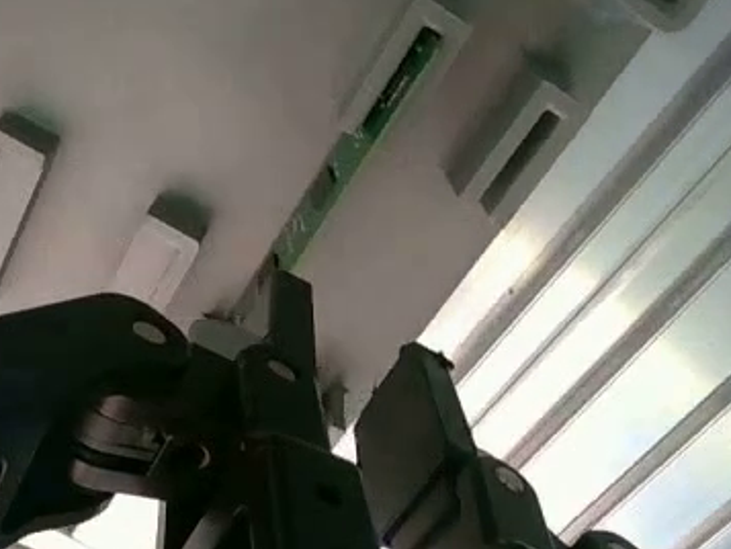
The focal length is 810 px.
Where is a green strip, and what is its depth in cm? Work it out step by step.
Pixel: (349, 154)
Endpoints: (277, 261), (433, 30)
Size in pixels = sqrt((433 - 277)^2 + (261 - 30)^2) = 279 px
True size ≈ 7.5 cm
Distance from the camera = focal length * true size / size in pixels = 810 * 7.5 / 279 = 21.8 cm
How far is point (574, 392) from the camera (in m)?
0.27
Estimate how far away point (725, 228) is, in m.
0.24
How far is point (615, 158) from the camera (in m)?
0.23
